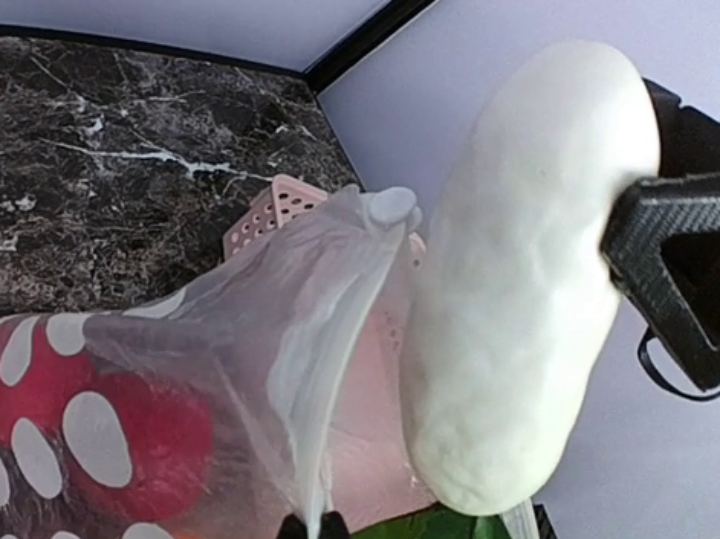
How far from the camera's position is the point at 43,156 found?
1.092ft

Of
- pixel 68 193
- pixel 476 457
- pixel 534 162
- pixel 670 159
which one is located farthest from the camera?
pixel 68 193

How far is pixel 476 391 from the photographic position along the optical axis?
0.378ft

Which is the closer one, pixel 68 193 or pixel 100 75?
pixel 68 193

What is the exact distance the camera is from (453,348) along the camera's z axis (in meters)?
0.115

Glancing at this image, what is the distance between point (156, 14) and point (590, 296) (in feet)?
1.731

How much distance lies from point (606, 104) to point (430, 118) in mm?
635

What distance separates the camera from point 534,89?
10.0 cm

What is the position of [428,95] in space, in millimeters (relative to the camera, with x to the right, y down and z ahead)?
(99, -240, 700)

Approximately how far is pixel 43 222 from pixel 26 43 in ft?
0.590

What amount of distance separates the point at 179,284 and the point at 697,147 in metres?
0.351

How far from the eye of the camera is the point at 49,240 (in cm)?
31.2

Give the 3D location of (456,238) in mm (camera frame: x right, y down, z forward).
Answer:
(21, -6, 112)

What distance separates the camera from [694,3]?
0.502m

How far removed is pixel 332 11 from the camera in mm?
632

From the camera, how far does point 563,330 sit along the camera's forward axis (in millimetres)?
105

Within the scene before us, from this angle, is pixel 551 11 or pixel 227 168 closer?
pixel 227 168

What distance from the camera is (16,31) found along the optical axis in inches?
13.81

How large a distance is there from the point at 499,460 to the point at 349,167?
1.960 ft

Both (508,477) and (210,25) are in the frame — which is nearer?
(508,477)

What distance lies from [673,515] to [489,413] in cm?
70.9

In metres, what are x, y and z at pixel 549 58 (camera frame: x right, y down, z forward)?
(0.042, -0.045, 0.102)

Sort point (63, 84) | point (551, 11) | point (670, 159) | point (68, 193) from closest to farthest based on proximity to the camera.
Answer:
point (670, 159), point (68, 193), point (63, 84), point (551, 11)
